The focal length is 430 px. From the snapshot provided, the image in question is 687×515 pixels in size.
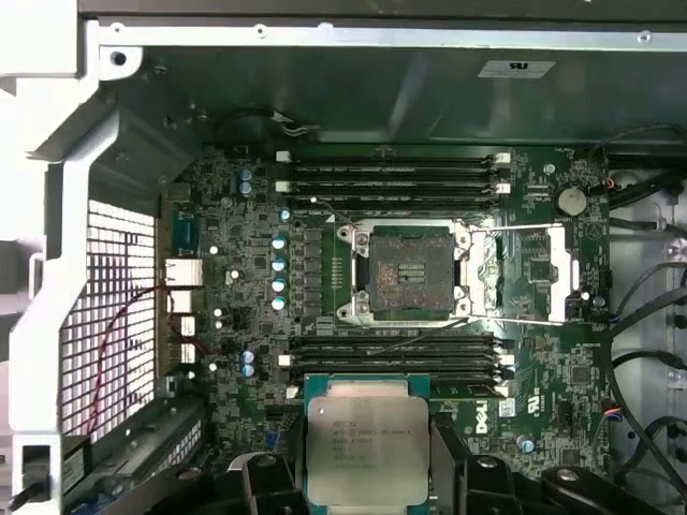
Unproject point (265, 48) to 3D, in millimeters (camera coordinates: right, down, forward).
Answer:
(-28, -77, 152)

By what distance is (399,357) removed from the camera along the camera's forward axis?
0.296m

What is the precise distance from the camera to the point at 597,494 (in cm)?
9.7

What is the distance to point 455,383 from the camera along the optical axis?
11.52 inches

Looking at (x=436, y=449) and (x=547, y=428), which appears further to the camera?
(x=547, y=428)

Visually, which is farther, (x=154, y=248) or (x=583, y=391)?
(x=583, y=391)

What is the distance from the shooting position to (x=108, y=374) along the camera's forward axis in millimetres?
205

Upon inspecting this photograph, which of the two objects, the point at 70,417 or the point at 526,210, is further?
the point at 526,210

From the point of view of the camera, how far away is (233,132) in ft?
0.897

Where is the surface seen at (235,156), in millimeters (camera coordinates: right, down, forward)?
(-75, -75, 298)

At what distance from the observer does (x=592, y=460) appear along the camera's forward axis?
0.300m

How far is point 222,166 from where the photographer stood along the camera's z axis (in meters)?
0.298

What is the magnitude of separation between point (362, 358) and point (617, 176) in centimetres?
23.7

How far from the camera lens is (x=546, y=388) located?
300 mm

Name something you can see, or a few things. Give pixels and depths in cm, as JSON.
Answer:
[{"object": "board", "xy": [237, 269], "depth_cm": 29.4}, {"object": "bare socket", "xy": [408, 271], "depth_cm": 29.7}]

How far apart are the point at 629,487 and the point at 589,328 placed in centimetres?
12.4

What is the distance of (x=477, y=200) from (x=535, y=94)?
0.091 m

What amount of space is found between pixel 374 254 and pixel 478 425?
0.463 ft
